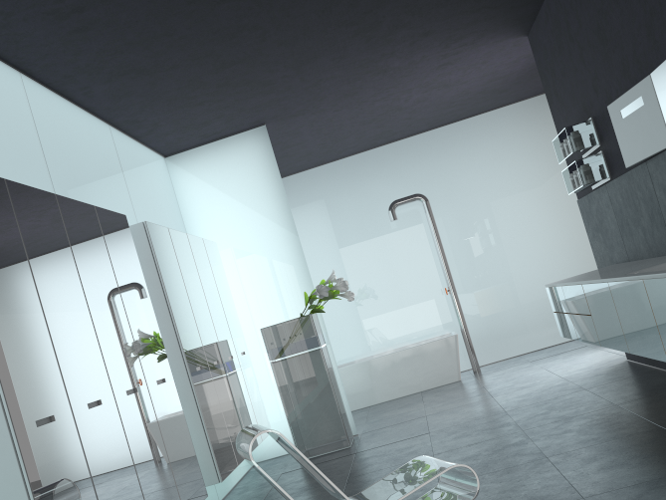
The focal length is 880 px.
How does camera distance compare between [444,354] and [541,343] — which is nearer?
[444,354]

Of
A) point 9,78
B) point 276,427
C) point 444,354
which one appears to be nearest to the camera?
point 9,78

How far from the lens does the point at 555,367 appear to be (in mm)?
11159

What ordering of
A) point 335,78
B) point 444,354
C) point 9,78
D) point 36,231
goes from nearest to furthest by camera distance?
point 36,231 < point 9,78 < point 335,78 < point 444,354

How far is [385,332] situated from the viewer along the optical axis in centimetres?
1398

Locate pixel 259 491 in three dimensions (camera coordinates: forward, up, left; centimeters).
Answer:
(822, -229, 70)

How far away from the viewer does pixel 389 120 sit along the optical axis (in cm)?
1243

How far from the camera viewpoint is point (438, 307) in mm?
13935

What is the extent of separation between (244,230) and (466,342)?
440cm

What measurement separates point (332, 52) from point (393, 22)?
661 mm

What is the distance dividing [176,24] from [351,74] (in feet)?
10.4

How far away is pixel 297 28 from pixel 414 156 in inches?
266

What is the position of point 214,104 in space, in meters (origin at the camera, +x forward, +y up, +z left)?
(8.97, 1.47, 1.20)

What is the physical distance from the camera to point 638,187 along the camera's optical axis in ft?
25.0

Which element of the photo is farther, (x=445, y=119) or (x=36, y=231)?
(x=445, y=119)

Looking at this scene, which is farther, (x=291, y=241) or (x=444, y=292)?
(x=444, y=292)

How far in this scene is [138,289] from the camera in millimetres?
6381

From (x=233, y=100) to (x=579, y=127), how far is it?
3387 mm

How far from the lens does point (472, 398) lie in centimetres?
1041

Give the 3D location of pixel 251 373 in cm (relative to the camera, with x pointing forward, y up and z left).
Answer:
(958, -135, 89)

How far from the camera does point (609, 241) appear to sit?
359 inches

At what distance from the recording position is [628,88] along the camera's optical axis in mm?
7211

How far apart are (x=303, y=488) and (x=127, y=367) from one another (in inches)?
108
